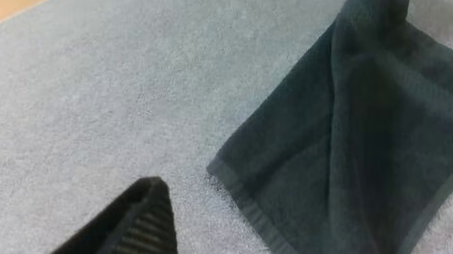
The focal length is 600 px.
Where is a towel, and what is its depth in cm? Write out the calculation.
Pixel: (339, 169)
Edge pixels: (287, 76), (439, 204)
Apparent size = √((439 - 287)² + (204 - 76)²) = 199 px
Real size ≈ 17.0 cm
Depth = focal length × real size / apparent size = 600 × 17.0 / 199 = 51.3 cm
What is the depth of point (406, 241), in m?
0.435
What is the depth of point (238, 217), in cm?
45.8
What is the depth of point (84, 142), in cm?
51.5
